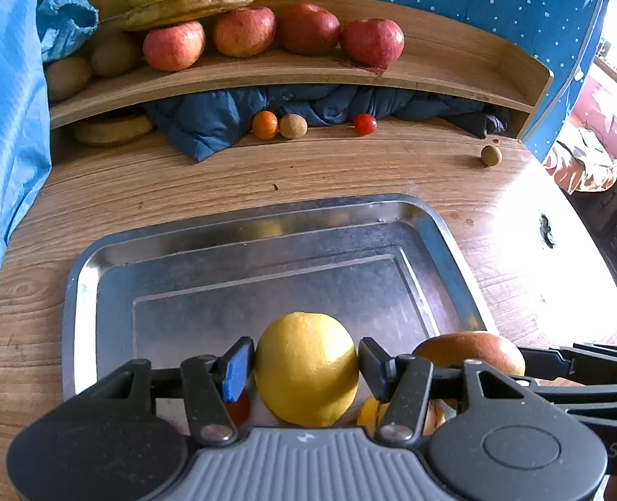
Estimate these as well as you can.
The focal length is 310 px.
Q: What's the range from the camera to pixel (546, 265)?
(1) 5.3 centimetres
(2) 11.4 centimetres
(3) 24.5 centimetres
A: 3
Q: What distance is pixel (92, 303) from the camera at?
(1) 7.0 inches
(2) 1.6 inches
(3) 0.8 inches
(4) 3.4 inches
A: 1
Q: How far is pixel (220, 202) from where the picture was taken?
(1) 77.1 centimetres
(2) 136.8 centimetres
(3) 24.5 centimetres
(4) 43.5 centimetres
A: 3
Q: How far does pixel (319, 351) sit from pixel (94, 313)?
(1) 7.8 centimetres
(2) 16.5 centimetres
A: 2
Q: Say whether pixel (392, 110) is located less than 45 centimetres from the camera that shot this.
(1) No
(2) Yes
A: 2
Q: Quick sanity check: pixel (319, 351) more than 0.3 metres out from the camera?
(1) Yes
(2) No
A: 2
